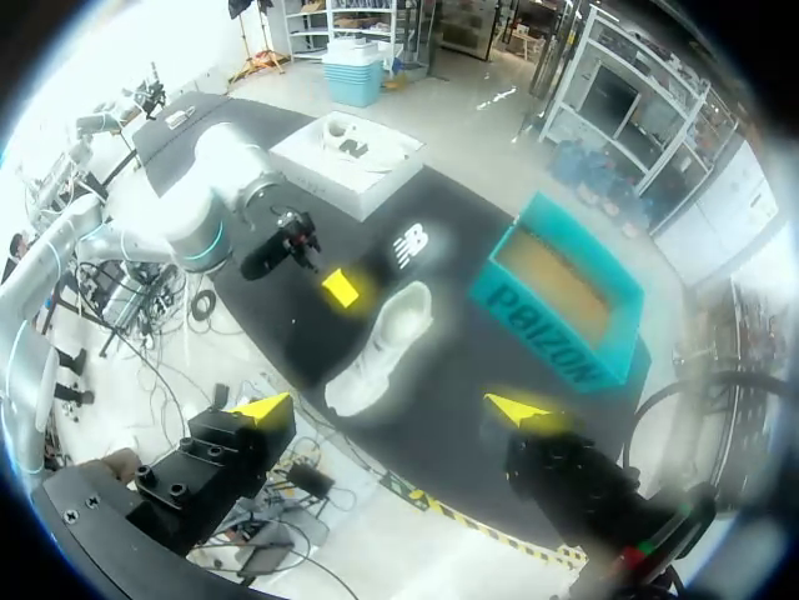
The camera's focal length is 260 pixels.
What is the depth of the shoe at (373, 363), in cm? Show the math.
Physical span ≈ 28.1 cm
Endpoints: (337, 414), (427, 288)
Apparent span = √((427 − 337)² + (414 − 288)²) = 155 px
Distance from the camera = focal length × physical span / apparent span = 260 × 28.1 / 155 = 47.1 cm
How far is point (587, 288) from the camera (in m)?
0.603
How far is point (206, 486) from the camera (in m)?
0.041
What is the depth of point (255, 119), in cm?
88.3
